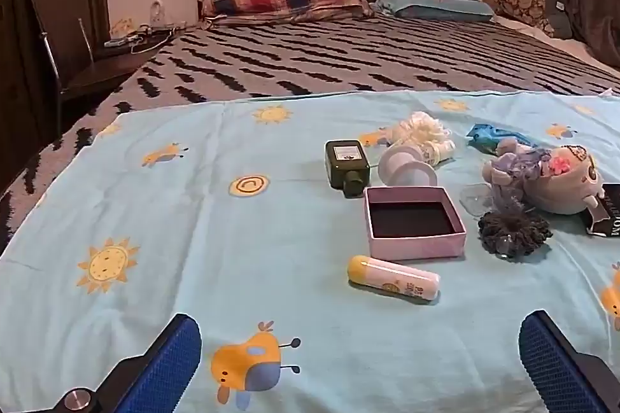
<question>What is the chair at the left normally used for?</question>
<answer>Sitting on.</answer>
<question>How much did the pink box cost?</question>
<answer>Can't tell from the photo.</answer>
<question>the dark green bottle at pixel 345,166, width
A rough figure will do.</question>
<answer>roughly 43 millimetres</answer>
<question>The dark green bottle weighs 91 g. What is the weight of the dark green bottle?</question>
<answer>91 g.</answer>
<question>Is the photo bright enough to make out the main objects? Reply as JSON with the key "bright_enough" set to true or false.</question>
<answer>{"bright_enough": true}</answer>
